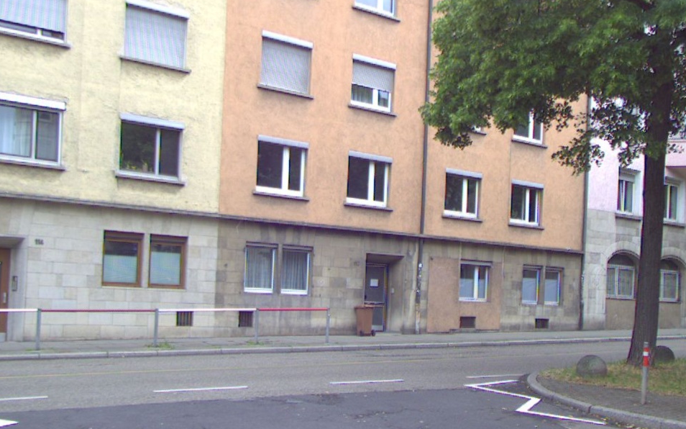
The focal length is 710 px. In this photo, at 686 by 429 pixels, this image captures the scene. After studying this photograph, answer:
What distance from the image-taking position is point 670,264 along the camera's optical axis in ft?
105

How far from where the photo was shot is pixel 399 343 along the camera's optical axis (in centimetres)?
1902

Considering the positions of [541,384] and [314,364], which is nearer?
[541,384]

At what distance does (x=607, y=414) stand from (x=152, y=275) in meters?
12.8

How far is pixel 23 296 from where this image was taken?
16.6 meters

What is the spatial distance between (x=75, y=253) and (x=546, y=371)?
1144 centimetres

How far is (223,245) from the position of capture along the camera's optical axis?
63.9ft

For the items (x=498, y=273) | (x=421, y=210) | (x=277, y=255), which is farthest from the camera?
(x=498, y=273)

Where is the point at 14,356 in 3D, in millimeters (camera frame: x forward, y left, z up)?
(13855, 6659, -2744)

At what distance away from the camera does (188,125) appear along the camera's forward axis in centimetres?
1922

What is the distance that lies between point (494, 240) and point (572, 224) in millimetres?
4177

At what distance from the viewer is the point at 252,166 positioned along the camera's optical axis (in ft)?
66.3

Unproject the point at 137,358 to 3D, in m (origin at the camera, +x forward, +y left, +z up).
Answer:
(13.73, 4.10, -2.75)

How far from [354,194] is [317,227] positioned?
1811 millimetres

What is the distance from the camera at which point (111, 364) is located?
40.9 ft

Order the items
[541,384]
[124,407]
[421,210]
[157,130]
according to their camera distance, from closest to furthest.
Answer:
1. [124,407]
2. [541,384]
3. [157,130]
4. [421,210]

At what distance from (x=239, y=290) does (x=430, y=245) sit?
7.05 metres

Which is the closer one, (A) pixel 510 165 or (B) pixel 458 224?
(B) pixel 458 224

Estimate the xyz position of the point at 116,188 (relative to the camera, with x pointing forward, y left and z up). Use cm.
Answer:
(1800, 578, 64)

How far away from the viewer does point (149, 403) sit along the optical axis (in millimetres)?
8297

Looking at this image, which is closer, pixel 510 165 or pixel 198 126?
pixel 198 126

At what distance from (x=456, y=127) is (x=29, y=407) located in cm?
801

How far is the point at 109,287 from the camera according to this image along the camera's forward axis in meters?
17.7
